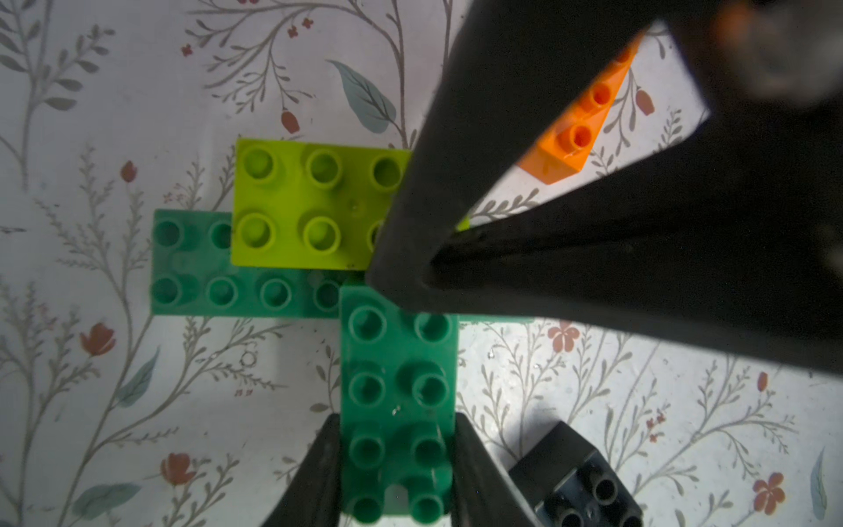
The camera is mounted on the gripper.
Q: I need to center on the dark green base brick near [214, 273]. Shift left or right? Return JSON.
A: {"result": "left"}
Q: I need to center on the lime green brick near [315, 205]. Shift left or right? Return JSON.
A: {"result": "left"}
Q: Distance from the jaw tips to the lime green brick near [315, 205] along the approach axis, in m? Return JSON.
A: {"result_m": 0.014}
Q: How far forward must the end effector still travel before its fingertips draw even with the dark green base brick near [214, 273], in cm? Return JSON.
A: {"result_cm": 2.3}
